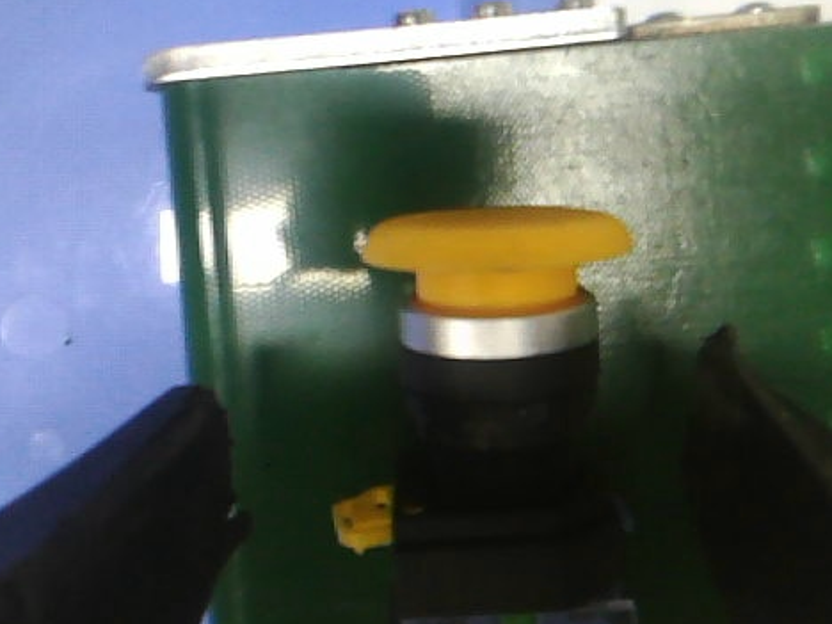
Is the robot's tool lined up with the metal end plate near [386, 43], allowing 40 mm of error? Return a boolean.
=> False
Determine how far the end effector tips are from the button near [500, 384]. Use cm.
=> Approx. 1.8 cm.
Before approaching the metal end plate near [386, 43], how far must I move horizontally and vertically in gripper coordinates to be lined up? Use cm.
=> 1.0 cm to the left and 5.3 cm up.
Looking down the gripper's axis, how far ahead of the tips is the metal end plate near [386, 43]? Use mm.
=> Approx. 36 mm.
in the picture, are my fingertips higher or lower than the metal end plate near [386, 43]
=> Lower.
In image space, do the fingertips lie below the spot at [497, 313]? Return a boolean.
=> True.
